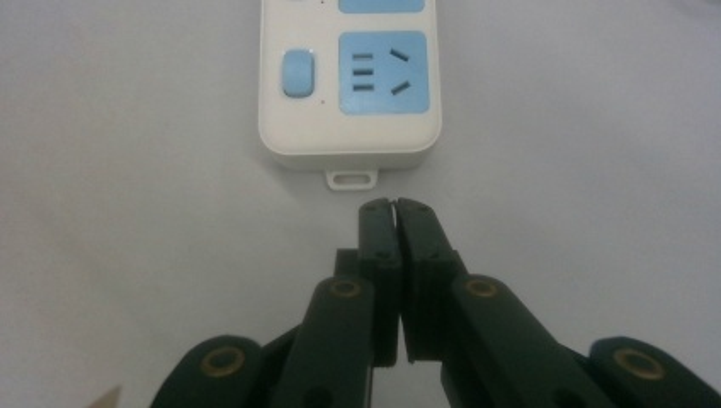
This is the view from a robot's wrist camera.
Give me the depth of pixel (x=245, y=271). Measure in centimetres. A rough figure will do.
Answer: Around 16cm
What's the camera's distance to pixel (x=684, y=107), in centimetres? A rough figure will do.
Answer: Around 17cm
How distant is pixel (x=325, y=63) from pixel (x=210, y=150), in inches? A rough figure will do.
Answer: Around 3in
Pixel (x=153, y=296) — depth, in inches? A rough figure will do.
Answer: Around 6in
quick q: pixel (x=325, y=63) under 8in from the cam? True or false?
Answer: True
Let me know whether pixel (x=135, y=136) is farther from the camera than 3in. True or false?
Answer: True
